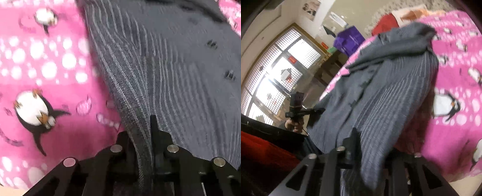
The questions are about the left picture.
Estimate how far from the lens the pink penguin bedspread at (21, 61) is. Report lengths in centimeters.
14.4

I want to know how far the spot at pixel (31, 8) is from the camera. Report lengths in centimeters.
17.8

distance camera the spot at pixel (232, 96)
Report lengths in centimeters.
18.6

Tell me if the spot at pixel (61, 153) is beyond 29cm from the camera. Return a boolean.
False

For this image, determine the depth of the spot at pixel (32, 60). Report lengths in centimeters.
14.9

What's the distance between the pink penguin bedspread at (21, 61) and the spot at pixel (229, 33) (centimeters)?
44.0

